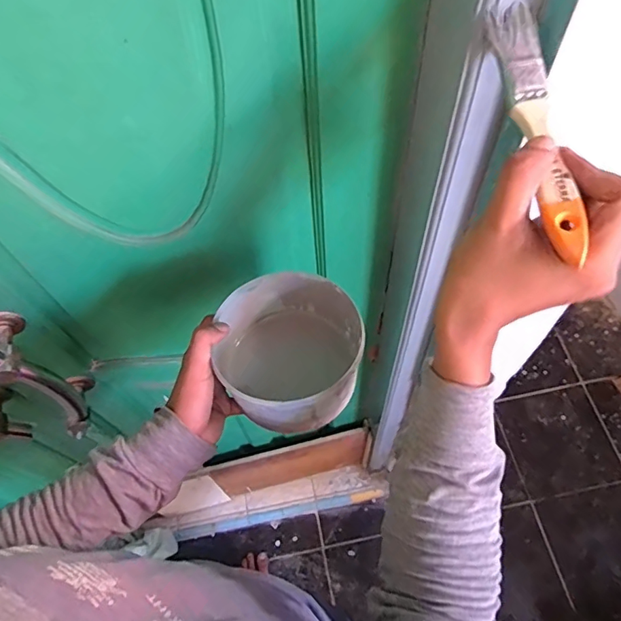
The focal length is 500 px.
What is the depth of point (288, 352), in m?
0.446
